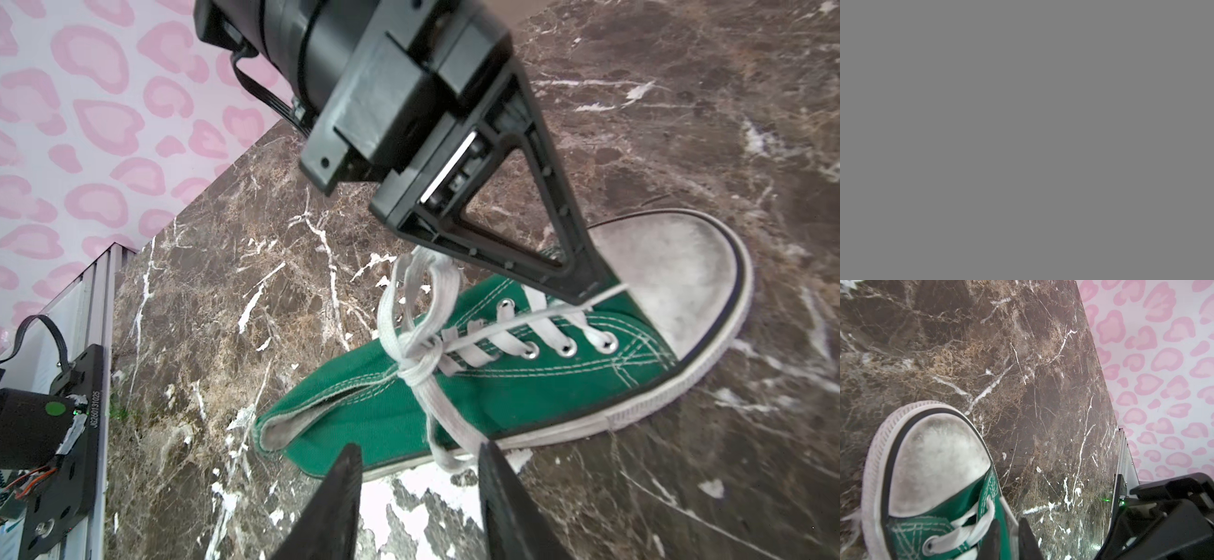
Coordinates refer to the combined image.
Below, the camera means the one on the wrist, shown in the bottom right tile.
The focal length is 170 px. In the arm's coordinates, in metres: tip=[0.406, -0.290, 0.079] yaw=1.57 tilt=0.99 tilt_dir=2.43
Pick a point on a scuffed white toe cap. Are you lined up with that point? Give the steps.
Scuffed white toe cap: pixel (935, 463)
Where the gripper would land if it went straight down: (978, 520)
Offset right in the image ≈ -0.032 m
Offset up in the image ≈ 0.034 m
Image right, in the arm's axes = (cos(yaw), sin(yaw)) = (cos(1.57), sin(1.57)) = (0.001, 1.000)
Image up, in the arm's axes = (-sin(yaw), cos(yaw)) = (-1.000, 0.001)
Move = offset right · image right + offset up · image up = -0.032 · (0.001, 1.000) + 0.034 · (-1.000, 0.001) = (-0.034, -0.032) m
Target = tip + move = (0.406, -0.290) + (-0.034, -0.032) = (0.372, -0.322) m
Length of the move = √((-0.034)² + (-0.032)²) = 0.047 m
Lined up (within 0.02 m)? 0.047 ≥ 0.02, so no
